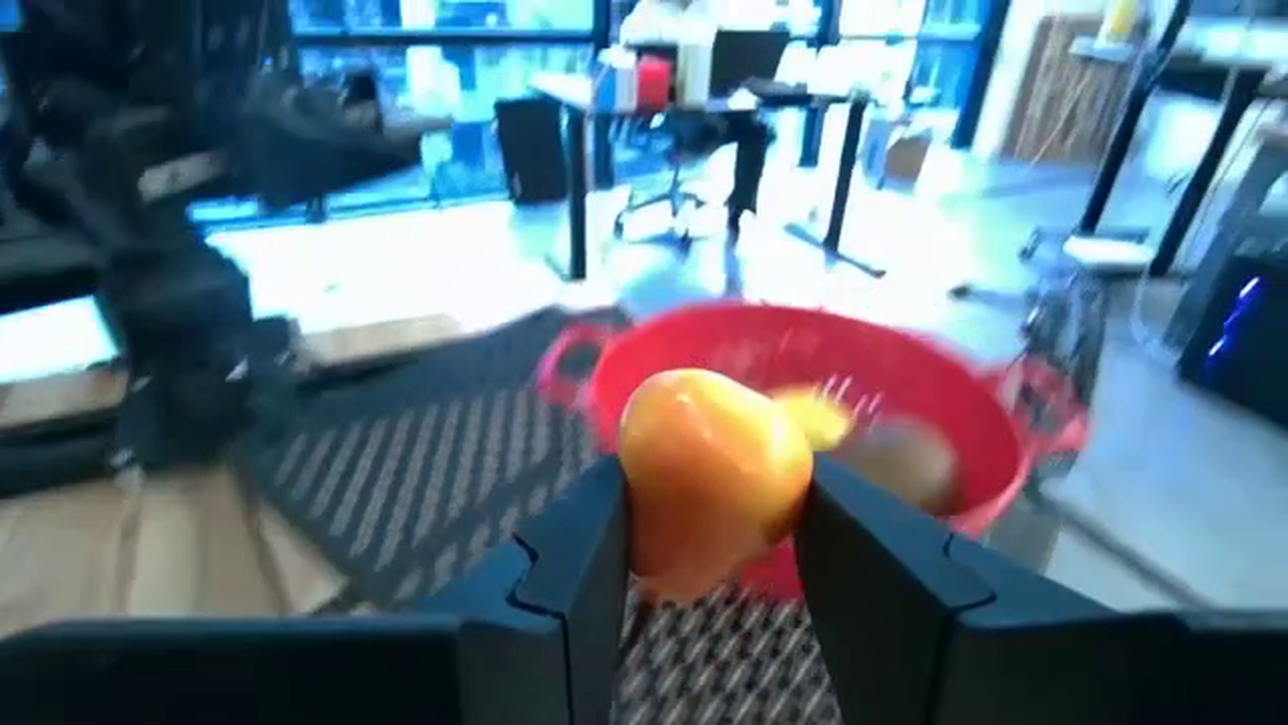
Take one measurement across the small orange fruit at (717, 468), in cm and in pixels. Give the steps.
Real size ≈ 3.0 cm
Endpoints: (704, 371), (732, 577)
Size in pixels = sqrt((732 - 704)^2 + (577 - 371)^2) = 208 px
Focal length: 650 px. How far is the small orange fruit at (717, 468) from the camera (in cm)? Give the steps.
Depth = focal length * real size / size in pixels = 650 * 3.0 / 208 = 9.4 cm
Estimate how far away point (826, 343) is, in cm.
29.4
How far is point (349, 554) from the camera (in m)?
0.415
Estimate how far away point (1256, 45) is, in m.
2.637
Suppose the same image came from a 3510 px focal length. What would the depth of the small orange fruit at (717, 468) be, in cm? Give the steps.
Depth = focal length * real size / size in pixels = 3510 * 3.0 / 208 = 50.6 cm
